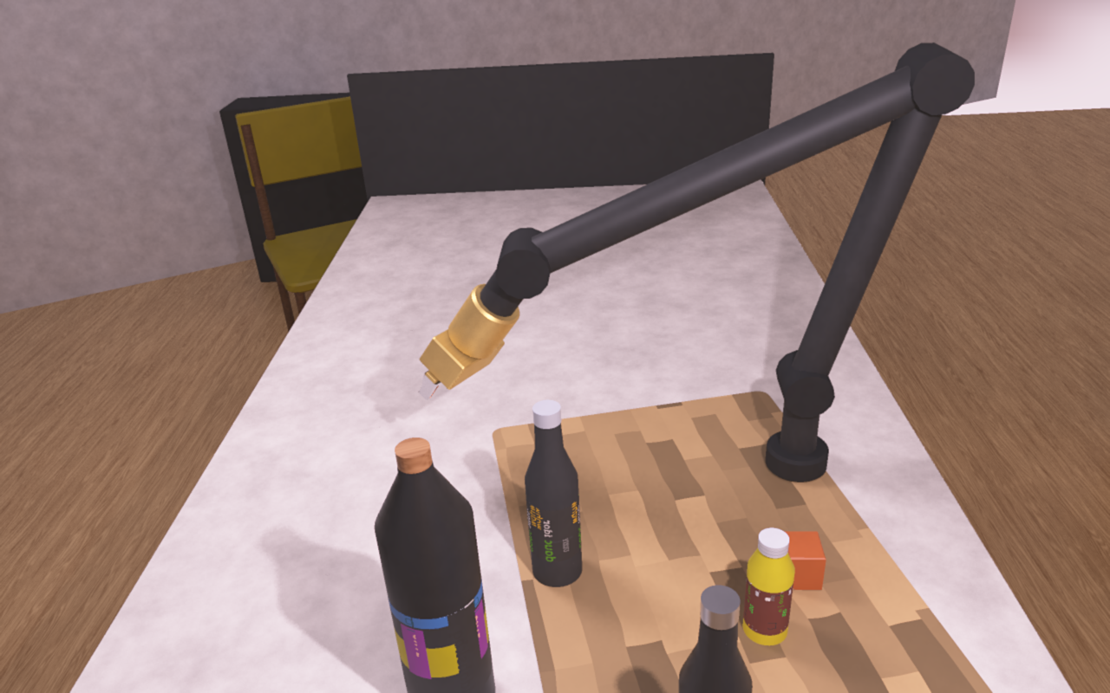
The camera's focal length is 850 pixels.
> Work out how far the bottle at (x=552, y=502) is from the camera's viewpoint.
1: 66 cm
2: 93 cm
2
> Tell me the distance between the camera and the block at (x=806, y=560).
1: 58 cm
2: 95 cm
2
> From the camera's point of view, which is nearer: pixel (x=292, y=316) or pixel (x=88, y=154)?
1: pixel (x=88, y=154)
2: pixel (x=292, y=316)
2
